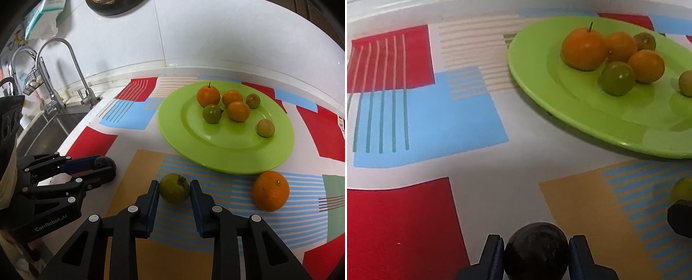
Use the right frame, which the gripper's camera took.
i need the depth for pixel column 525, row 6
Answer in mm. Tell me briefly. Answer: Somewhere near 310 mm.
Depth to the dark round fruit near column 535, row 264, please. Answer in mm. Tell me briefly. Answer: Around 102 mm.
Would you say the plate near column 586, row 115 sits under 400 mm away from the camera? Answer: yes
